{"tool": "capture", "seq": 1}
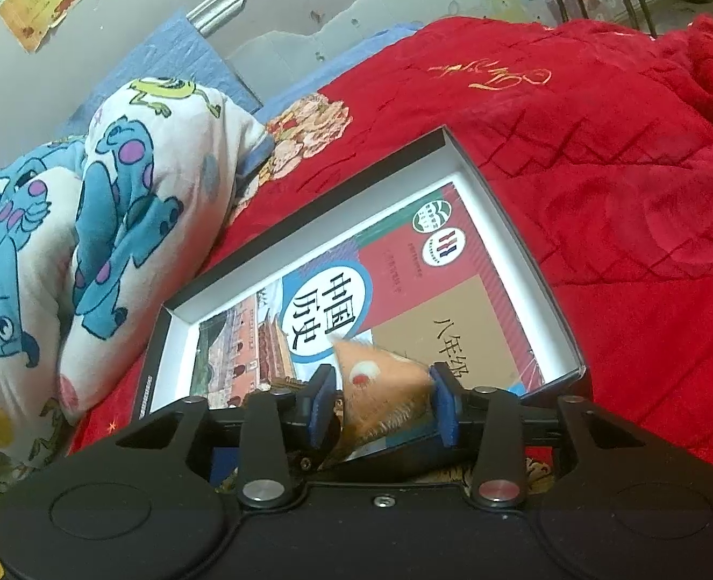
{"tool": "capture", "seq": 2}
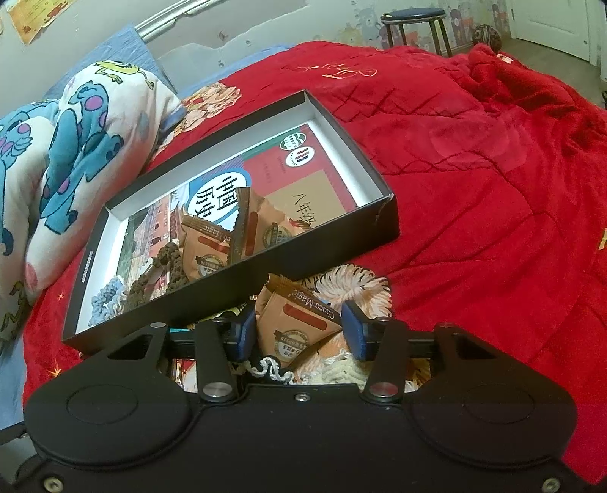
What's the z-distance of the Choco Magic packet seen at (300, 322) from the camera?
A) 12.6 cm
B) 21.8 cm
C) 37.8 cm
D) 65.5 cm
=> A) 12.6 cm
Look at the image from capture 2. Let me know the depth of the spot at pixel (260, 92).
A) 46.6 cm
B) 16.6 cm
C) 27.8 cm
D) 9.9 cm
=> A) 46.6 cm
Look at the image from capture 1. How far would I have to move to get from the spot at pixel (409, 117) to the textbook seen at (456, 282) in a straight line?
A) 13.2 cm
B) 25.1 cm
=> B) 25.1 cm
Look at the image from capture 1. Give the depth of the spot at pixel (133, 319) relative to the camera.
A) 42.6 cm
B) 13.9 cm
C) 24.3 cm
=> A) 42.6 cm
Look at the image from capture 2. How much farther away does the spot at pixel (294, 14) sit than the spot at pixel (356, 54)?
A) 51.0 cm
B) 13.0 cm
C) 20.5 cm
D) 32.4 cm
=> A) 51.0 cm
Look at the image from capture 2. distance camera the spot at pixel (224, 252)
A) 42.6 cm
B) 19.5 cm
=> B) 19.5 cm
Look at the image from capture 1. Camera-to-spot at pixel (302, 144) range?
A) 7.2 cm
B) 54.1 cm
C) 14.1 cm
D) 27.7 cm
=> B) 54.1 cm
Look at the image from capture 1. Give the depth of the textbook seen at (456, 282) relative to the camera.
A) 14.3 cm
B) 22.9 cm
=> B) 22.9 cm
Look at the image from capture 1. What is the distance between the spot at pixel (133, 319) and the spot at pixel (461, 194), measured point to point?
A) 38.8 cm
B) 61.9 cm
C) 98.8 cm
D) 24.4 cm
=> A) 38.8 cm
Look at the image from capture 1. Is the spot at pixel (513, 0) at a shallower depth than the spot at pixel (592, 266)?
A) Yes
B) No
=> B) No
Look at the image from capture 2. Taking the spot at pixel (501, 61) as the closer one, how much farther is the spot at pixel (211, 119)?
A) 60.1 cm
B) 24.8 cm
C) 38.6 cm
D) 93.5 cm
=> B) 24.8 cm
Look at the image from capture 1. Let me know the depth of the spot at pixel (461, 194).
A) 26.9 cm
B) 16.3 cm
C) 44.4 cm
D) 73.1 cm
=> A) 26.9 cm
